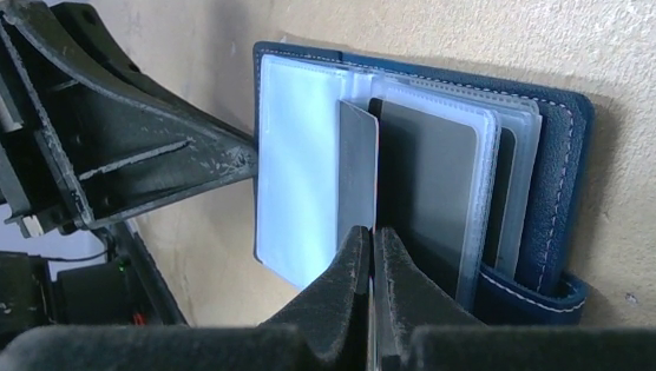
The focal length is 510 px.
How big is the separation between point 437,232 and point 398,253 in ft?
0.097

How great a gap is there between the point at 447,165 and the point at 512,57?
0.032 meters

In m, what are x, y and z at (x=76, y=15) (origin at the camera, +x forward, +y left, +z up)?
(0.247, 0.115, 0.078)

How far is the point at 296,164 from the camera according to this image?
20.4cm

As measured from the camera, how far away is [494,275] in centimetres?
12.9

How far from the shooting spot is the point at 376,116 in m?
0.161

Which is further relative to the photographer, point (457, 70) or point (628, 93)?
point (457, 70)

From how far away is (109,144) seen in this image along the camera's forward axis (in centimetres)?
23.9

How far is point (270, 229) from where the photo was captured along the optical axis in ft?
0.749

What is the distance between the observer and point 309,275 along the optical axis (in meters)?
0.208

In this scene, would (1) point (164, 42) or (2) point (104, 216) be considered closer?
(2) point (104, 216)

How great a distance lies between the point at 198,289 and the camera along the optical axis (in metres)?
0.375

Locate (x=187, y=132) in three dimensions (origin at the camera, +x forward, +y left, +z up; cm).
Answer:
(23.2, 6.1, 2.3)

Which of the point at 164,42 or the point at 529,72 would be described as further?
the point at 164,42

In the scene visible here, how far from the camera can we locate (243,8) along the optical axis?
25.7 cm

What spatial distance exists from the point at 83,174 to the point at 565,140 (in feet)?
0.653

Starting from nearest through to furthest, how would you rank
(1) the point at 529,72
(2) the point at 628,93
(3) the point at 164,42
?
(2) the point at 628,93 → (1) the point at 529,72 → (3) the point at 164,42

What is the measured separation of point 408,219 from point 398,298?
6.5cm

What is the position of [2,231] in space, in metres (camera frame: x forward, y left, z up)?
(0.694, 0.414, -0.059)

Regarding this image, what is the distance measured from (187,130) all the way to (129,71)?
47 millimetres

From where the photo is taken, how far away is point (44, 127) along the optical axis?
8.95 inches

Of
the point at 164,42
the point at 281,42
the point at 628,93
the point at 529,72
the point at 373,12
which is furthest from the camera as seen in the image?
the point at 164,42

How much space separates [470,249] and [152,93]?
16.9 cm
